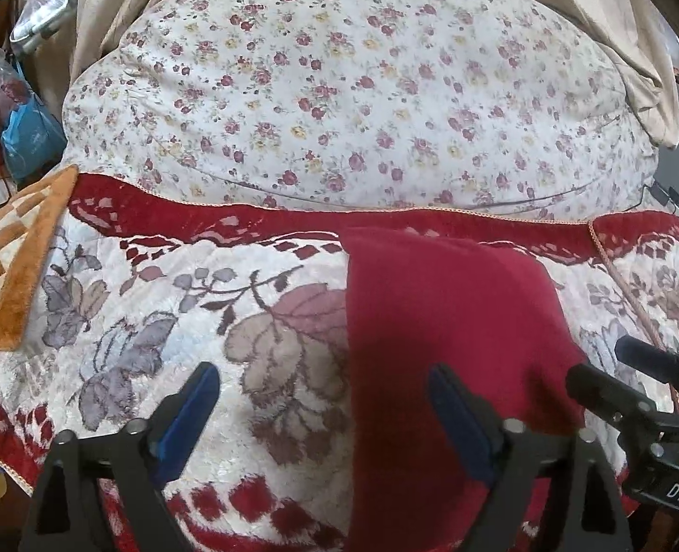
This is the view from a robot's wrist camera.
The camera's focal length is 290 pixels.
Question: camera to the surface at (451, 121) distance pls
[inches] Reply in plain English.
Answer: It's roughly 16.5 in from the lens.

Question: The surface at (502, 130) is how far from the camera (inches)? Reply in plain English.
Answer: 16.6 in or so.

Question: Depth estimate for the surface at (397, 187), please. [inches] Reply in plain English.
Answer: That's 17.6 in.

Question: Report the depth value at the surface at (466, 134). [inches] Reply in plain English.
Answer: 16.5 in.

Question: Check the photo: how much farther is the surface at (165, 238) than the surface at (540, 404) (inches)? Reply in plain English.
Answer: The gap is 10.2 in.

